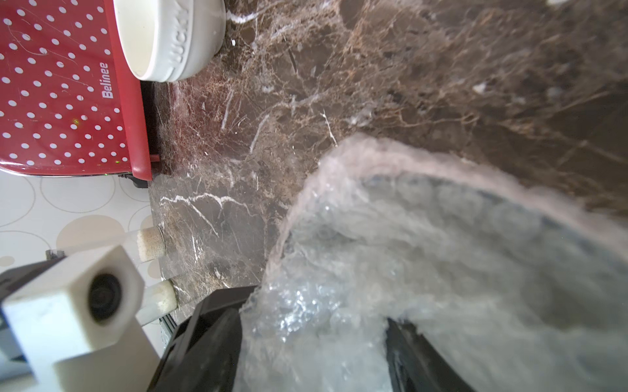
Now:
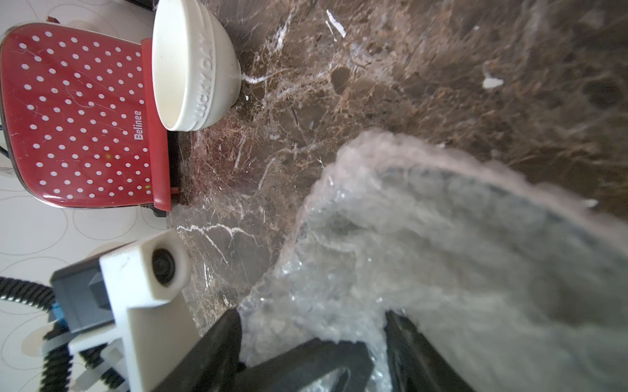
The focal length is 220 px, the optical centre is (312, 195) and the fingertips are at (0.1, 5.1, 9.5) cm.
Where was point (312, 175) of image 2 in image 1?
[314, 133]
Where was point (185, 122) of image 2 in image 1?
[158, 73]
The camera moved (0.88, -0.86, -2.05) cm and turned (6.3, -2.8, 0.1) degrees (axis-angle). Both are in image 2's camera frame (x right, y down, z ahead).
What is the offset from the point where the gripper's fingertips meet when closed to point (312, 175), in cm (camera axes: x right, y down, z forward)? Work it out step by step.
Same point in image 1: (314, 133)
Lens distortion: small, but non-square pixels can throw off triangulation
Depth ≈ 17.7 cm
Right of the camera = (x − centre x) × depth ÷ focal length = (312 − 312) × 17.7 ÷ 220 = 0.0 cm
Down from the camera = (y − centre y) × depth ÷ focal length = (175 − 195) × 17.7 ÷ 220 = -1.6 cm
Offset = (right, down, depth) − fingertips = (0.0, -1.6, 17.7) − (0.1, 5.1, 9.5) = (-0.1, -6.7, 8.2) cm
Between the fingers? no
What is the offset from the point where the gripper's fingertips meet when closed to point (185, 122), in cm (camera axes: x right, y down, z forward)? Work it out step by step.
Same point in image 1: (158, 73)
Lens distortion: small, but non-square pixels can throw off triangulation
Depth ≈ 20.1 cm
Right of the camera ≈ -11.6 cm
Down from the camera ≈ -6.2 cm
Offset = (right, down, depth) − fingertips = (-11.6, -6.2, 20.1) − (0.1, 5.1, 9.5) = (-11.7, -11.3, 10.6) cm
Between the fingers? no
